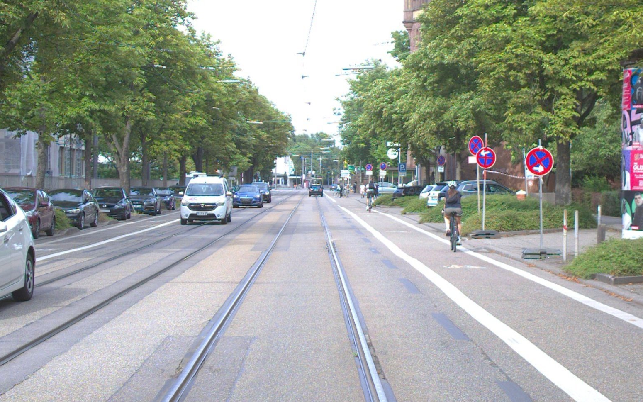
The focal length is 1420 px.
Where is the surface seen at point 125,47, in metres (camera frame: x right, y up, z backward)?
(-6.49, 5.05, -47.09)

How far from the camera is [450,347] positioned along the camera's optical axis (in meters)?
13.4

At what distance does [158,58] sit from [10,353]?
4711 centimetres

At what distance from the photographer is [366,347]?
528 inches

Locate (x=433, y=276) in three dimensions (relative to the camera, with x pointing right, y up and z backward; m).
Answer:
(1.86, -1.24, -23.72)

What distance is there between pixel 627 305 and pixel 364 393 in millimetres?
9466

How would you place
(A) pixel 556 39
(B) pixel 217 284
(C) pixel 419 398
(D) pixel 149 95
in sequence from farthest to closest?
(D) pixel 149 95 > (A) pixel 556 39 > (B) pixel 217 284 > (C) pixel 419 398

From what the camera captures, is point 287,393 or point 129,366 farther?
point 129,366

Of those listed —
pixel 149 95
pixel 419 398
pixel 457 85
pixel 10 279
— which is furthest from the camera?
pixel 457 85

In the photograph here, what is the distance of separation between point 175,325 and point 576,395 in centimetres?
570

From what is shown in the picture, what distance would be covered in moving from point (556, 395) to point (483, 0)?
34.2 metres

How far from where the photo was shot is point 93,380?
10.8m

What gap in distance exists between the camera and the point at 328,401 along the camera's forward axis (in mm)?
9953

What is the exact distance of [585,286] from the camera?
22116 millimetres

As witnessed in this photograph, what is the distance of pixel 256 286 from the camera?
20.6 m

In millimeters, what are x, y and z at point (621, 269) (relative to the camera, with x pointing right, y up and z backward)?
(4807, -1097, -22832)

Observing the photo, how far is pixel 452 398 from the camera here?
10.0 metres

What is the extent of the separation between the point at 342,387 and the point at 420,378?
77 cm

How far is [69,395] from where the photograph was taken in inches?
393

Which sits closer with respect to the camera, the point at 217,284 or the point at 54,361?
the point at 54,361

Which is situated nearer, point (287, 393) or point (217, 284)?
point (287, 393)

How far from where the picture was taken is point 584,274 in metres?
24.0

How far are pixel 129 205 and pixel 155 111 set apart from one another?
5.38 metres
